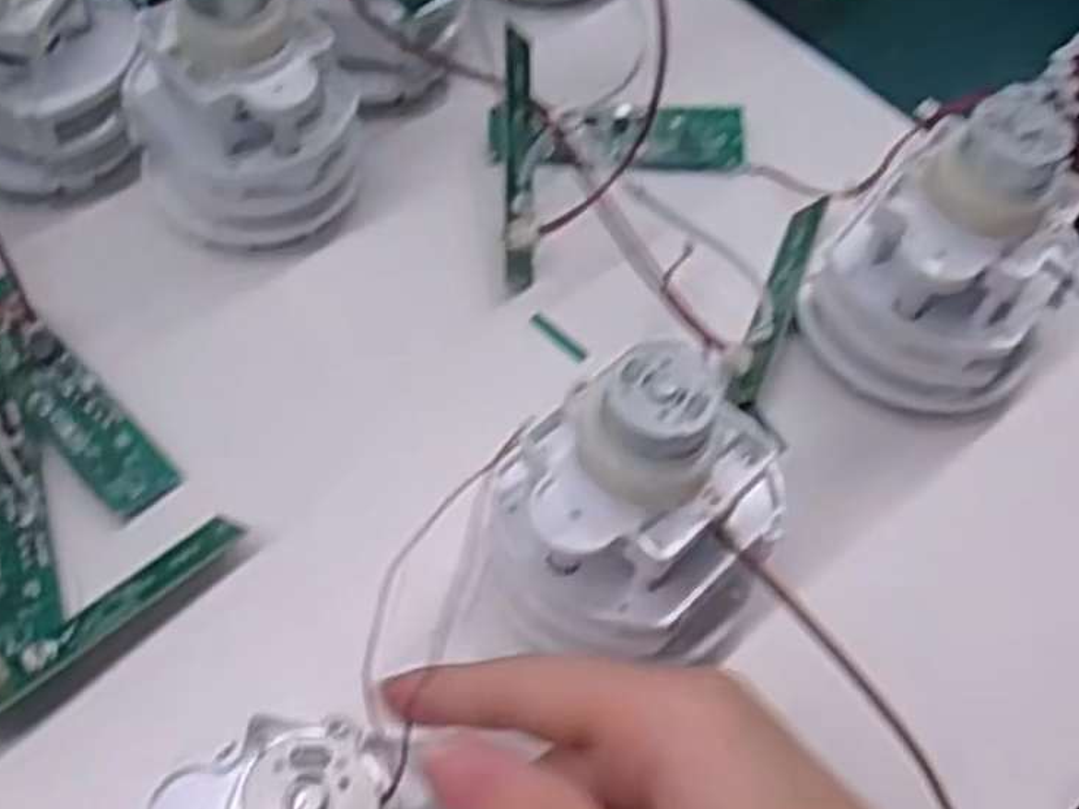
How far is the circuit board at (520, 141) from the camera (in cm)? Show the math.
Edges: (520, 32), (518, 293)
Actual size ≈ 8.3 cm
Size in pixels = √((520 − 518)² + (293 − 32)²) = 261 px
Focal length ≈ 1130 px
Distance from the camera = focal length × actual size ÷ size in pixels = 1130 × 8.3 ÷ 261 = 35.9 cm
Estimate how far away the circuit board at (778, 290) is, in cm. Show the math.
Edges: (818, 198), (743, 407)
Actual size ≈ 6.9 cm
Size in pixels = √((818 − 743)² + (407 − 198)²) = 222 px
Distance from the camera = focal length × actual size ÷ size in pixels = 1130 × 6.9 ÷ 222 = 35.1 cm
